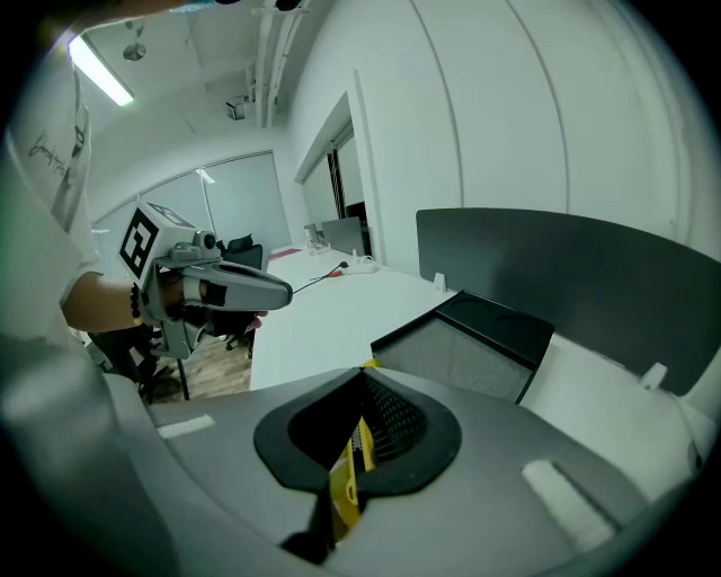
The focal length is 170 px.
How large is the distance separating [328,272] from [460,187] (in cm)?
71.0

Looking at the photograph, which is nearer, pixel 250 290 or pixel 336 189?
pixel 250 290

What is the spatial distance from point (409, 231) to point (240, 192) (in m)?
2.85

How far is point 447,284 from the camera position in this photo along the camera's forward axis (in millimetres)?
502

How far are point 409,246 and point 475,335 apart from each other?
1.936 feet

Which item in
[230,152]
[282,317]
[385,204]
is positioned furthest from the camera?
[230,152]

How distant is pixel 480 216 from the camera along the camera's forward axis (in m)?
0.33

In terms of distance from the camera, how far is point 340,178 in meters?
1.49

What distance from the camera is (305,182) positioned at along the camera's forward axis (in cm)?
234.1

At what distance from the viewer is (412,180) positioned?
609 mm

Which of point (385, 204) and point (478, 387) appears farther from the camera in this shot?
point (385, 204)

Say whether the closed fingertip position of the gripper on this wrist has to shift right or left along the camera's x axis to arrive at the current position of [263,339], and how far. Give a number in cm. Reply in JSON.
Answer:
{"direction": "left", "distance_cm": 27.9}

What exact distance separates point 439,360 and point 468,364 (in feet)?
0.14

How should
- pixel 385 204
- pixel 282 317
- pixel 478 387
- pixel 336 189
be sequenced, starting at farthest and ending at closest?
pixel 336 189
pixel 385 204
pixel 282 317
pixel 478 387

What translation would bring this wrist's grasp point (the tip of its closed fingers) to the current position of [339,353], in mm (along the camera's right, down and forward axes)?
(-43, 98, 252)

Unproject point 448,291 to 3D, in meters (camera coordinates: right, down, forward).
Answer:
(0.279, 0.020, 0.512)

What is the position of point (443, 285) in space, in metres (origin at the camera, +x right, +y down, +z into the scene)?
(0.256, 0.001, 0.506)

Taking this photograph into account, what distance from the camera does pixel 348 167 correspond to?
1318 millimetres

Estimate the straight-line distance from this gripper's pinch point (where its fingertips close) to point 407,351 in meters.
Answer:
0.18

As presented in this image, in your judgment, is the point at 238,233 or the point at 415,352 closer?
the point at 415,352

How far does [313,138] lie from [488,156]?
5.228 ft

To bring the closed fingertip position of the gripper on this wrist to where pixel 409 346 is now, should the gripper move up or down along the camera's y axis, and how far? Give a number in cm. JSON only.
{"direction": "down", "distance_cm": 4.9}

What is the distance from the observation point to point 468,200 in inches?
17.89

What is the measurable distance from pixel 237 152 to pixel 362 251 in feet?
9.51

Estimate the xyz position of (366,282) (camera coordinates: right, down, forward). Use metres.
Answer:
(0.019, -0.012, 0.697)

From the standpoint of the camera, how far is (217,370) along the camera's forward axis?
127.4 cm

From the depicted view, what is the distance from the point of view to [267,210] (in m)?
2.45
